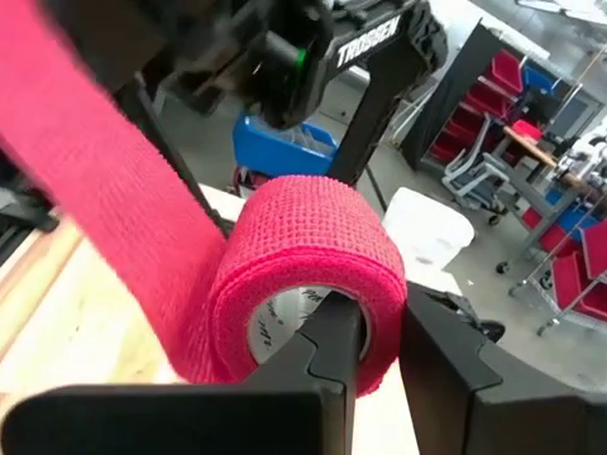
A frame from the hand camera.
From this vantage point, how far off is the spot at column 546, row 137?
around 3707 millimeters

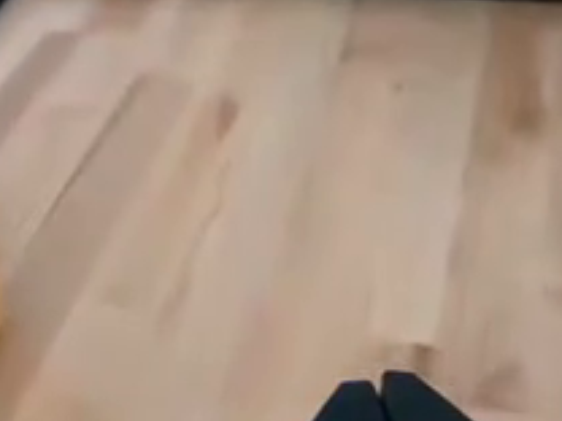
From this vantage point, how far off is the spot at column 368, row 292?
around 429 millimeters

